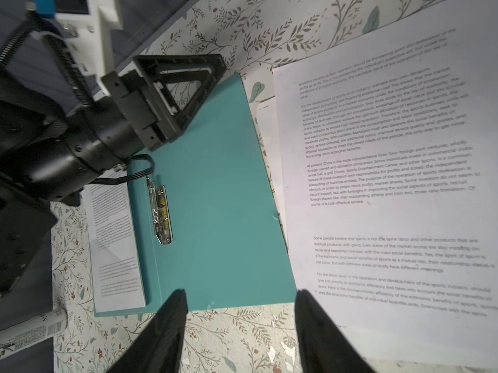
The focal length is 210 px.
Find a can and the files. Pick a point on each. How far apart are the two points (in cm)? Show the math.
Can: pixel (17, 336), depth ≈ 46.3 cm
Files: pixel (406, 193), depth ≈ 20.9 cm
Gap in the image plane ≈ 73.0 cm
Depth gap = 46.3 − 20.9 = 25.4 cm
Straight-line distance = √(gap in the image plane² + depth gap²) = √(73.0² + 25.4²) = 77.3 cm
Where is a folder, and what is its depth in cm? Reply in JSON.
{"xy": [221, 193], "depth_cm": 32.3}
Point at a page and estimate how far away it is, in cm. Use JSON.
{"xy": [115, 232], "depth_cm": 45.7}
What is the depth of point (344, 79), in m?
0.245
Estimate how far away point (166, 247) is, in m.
0.375
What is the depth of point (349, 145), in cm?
23.8
